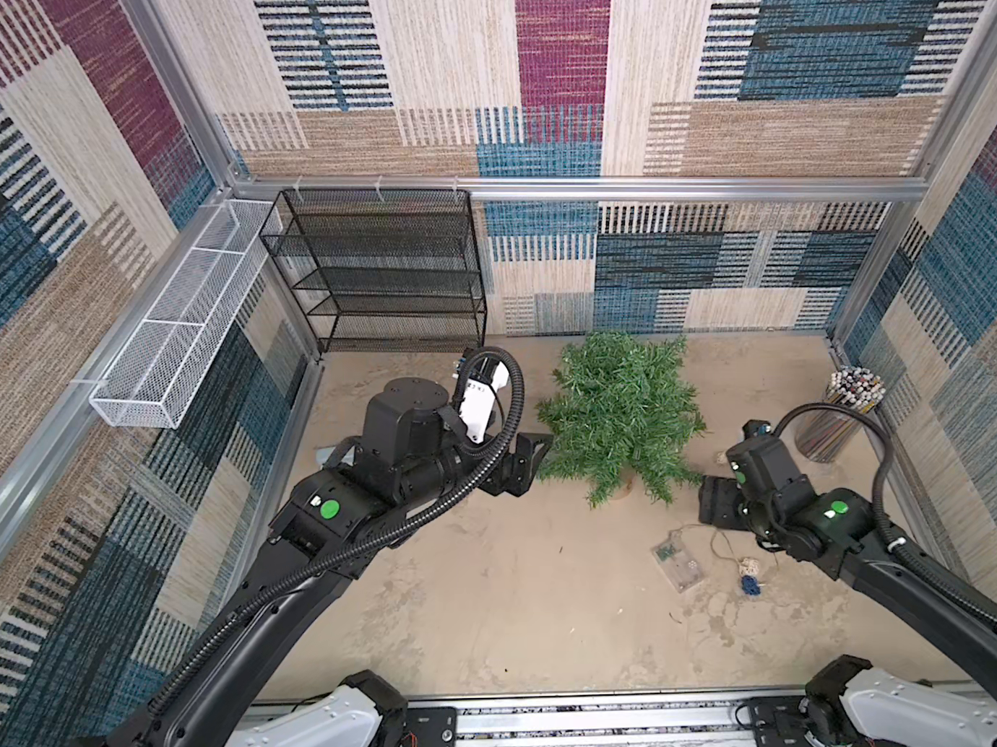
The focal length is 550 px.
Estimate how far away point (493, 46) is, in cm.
79.7
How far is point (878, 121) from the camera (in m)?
0.91
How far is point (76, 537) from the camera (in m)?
0.65
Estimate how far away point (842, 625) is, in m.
0.84
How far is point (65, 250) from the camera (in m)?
0.64
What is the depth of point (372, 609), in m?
0.86
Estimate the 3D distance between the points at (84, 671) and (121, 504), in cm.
19.9
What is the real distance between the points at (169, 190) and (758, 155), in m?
0.95
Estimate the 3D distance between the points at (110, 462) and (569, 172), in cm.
80.7
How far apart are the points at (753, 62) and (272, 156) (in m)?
0.79
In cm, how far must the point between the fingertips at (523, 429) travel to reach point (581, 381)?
12.2
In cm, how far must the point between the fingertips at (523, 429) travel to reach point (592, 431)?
12.9
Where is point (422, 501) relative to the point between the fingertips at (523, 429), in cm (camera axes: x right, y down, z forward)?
-8.5, 5.7, -15.2
